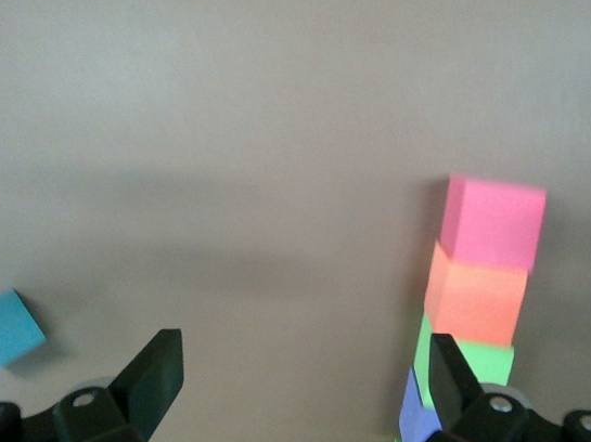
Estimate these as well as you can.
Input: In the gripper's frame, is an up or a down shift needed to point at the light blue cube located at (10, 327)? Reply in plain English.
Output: Move down.
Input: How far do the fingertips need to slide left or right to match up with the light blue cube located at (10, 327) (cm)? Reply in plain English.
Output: I'd say 28.8 centimeters left.
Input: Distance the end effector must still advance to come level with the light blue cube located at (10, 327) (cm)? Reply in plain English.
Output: 21.3 centimeters more.
